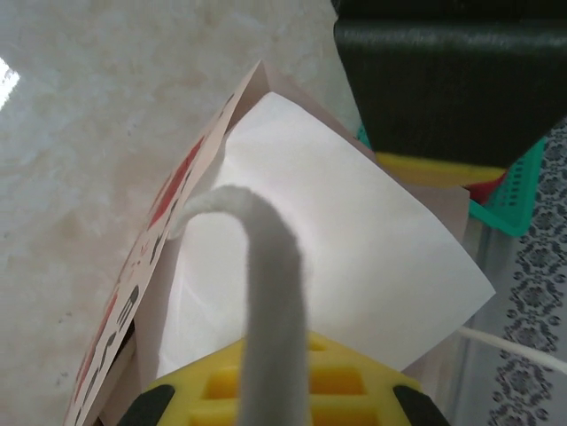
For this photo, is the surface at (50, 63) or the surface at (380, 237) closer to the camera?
The surface at (380, 237) sits closer.
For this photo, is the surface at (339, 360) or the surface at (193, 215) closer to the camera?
The surface at (339, 360) sits closer.
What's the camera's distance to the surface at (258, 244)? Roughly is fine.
9 centimeters.
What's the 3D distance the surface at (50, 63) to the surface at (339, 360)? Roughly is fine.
roughly 38 centimeters
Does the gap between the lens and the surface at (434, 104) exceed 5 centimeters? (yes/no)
Yes.
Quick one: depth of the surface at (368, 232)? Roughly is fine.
I'd say 10 centimeters.
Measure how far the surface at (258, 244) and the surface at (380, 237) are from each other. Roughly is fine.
Approximately 4 centimeters.
